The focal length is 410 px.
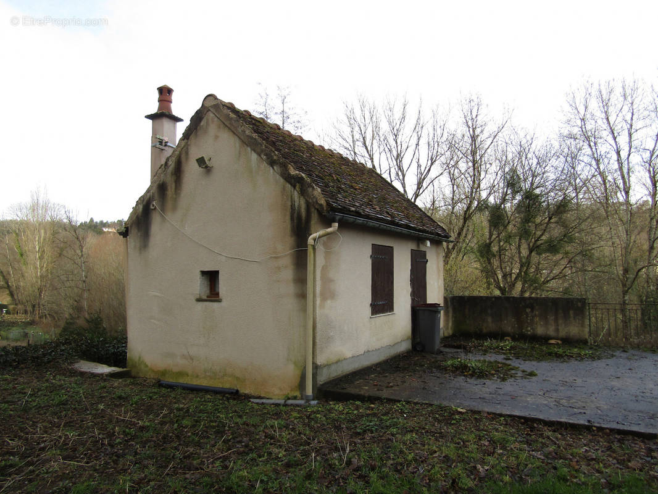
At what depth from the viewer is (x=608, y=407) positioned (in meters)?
5.60

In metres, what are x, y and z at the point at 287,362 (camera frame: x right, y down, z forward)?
(-0.66, 1.85, 6.61)

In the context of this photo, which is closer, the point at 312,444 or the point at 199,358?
the point at 312,444

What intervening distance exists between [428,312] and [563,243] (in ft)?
27.9

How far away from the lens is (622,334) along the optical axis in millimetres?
12938

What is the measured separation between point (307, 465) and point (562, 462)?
95.2 inches

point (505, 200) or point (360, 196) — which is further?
point (505, 200)

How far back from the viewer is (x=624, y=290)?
1538 cm

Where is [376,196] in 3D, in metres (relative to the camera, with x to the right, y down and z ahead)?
(1.13, -1.22, 9.88)

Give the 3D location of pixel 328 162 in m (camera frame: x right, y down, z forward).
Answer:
(-0.01, -1.97, 9.65)

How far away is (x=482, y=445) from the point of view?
4262mm

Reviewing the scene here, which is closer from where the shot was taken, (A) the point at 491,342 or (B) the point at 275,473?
(B) the point at 275,473

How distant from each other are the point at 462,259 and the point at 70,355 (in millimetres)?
15084

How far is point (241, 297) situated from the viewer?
718 centimetres

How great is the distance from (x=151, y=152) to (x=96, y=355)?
17.9 feet

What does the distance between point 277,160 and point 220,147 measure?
1379 mm

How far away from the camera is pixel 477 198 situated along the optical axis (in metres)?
18.4

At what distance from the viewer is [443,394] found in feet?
20.4

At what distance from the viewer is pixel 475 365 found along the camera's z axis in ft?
25.2

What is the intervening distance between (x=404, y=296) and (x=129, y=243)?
6.17 meters

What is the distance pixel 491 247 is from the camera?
54.6 ft

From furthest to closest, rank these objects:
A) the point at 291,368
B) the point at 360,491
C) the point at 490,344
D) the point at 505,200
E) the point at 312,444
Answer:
1. the point at 505,200
2. the point at 490,344
3. the point at 291,368
4. the point at 312,444
5. the point at 360,491

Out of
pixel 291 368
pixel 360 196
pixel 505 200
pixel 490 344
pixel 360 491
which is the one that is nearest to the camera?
pixel 360 491
